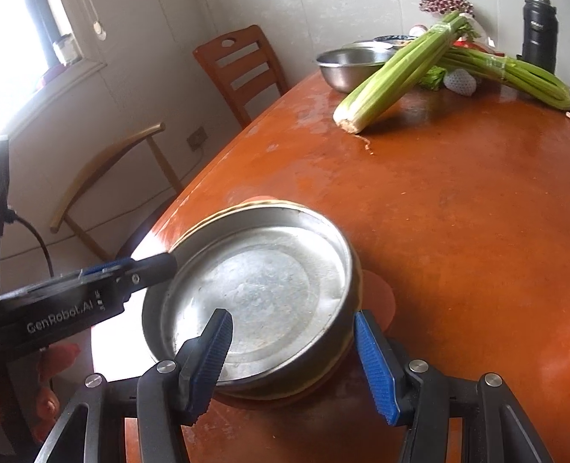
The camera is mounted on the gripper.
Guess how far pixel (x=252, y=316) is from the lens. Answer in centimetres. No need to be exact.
approximately 15 centimetres
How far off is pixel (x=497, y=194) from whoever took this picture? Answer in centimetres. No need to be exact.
approximately 20 centimetres
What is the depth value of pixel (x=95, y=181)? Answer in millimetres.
approximately 712 millimetres
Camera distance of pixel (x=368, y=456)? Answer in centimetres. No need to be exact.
approximately 11 centimetres
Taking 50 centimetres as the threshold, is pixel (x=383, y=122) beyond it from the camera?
no
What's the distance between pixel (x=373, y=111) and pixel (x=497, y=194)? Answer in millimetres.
approximately 175 millimetres
